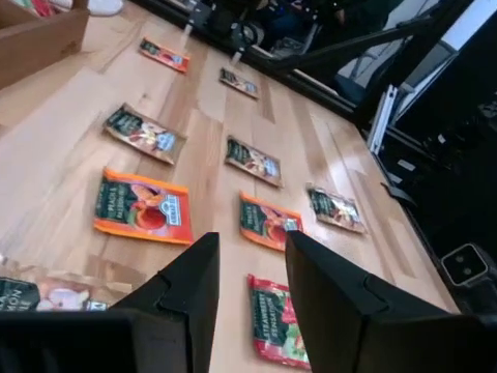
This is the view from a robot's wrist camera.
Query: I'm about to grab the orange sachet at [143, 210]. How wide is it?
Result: 0.072 metres.
